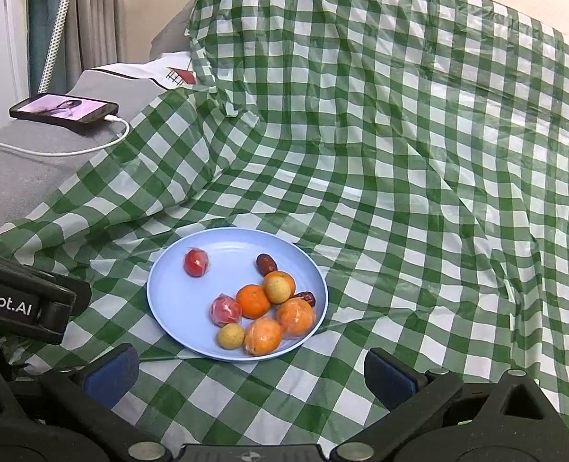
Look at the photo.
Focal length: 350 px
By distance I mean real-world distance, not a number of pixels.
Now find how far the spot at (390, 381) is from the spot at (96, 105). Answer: 47.7 centimetres.
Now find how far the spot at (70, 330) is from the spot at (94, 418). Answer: 31.2 centimetres.
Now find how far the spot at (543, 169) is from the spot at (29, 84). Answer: 129.9 centimetres.
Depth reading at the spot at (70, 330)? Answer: 30.6 centimetres.
